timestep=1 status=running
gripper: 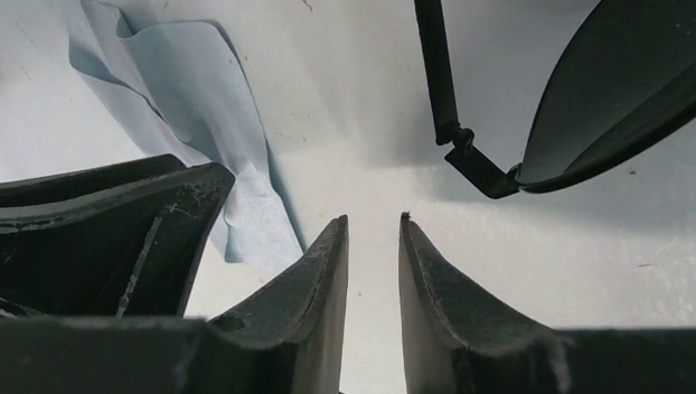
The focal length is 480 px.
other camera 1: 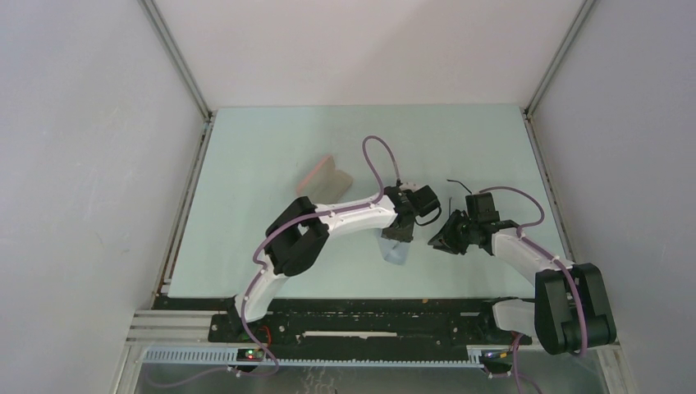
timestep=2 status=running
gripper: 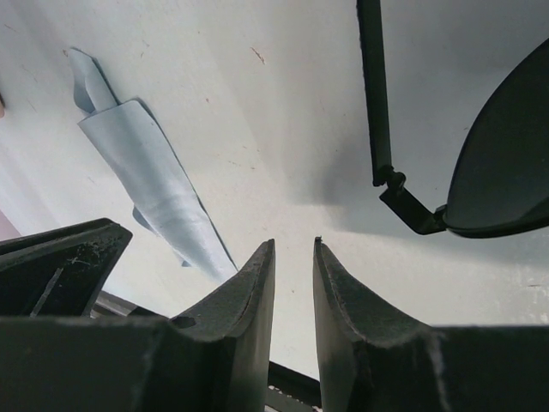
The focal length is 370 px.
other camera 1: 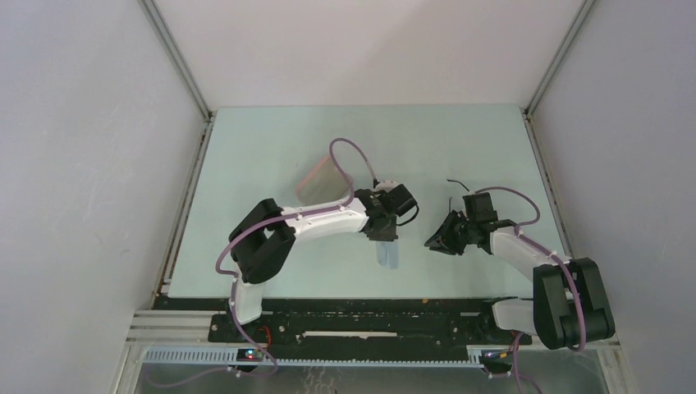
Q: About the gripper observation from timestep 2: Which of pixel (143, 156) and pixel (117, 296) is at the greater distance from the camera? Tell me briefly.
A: Probably pixel (117, 296).
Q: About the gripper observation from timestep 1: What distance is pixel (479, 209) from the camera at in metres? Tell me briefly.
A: Maybe 0.146 m.
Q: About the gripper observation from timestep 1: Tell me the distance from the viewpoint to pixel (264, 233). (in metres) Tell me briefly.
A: Pixel (264, 233) sits about 0.238 m away.
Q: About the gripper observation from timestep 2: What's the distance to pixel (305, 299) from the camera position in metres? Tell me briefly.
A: 0.204 m or so.
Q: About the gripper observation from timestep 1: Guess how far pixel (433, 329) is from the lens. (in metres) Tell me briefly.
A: Looks like 0.069 m.
